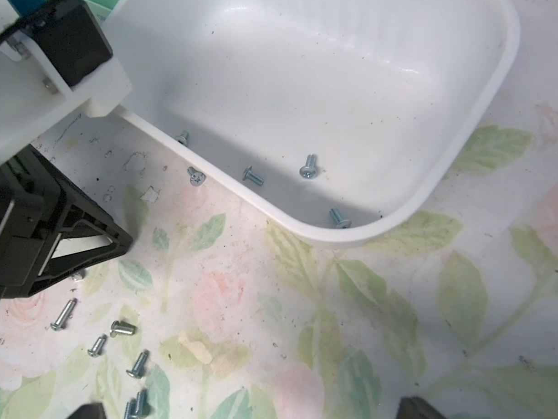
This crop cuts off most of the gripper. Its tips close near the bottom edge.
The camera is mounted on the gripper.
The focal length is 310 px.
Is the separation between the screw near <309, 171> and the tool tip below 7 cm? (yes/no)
No
